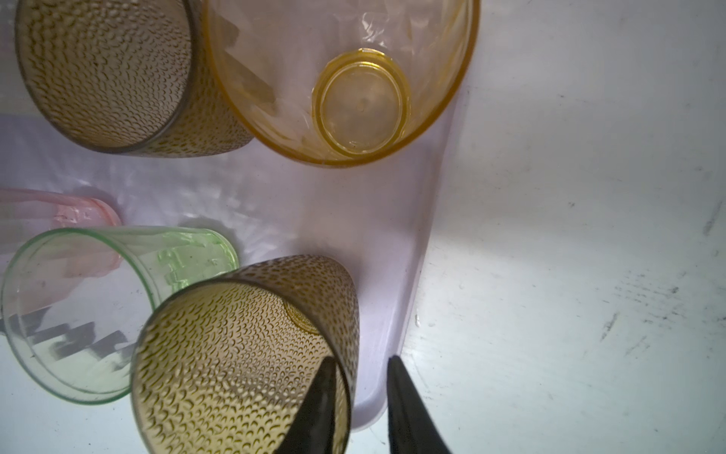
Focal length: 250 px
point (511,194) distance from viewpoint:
16 cm
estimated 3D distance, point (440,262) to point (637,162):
13 cm
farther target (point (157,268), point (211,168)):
point (211,168)
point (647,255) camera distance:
16 cm
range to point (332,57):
16 cm
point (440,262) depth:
17 cm
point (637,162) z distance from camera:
16 cm
